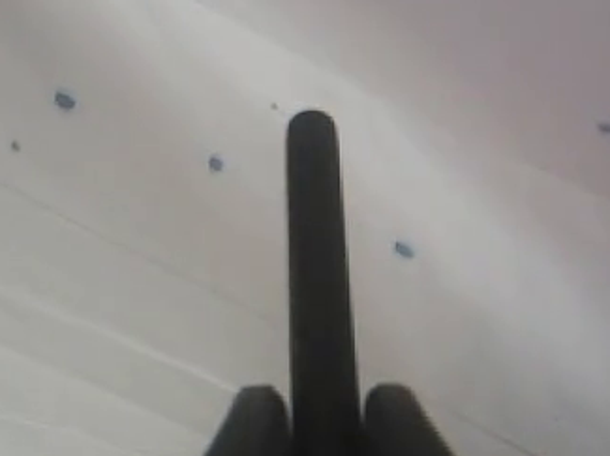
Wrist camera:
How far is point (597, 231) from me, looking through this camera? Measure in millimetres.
Approx. 420 millimetres
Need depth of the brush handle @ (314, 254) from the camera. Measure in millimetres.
Approx. 129 millimetres
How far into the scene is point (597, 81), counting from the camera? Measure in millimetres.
Approx. 385 millimetres
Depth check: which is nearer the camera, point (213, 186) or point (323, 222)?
Point (323, 222)
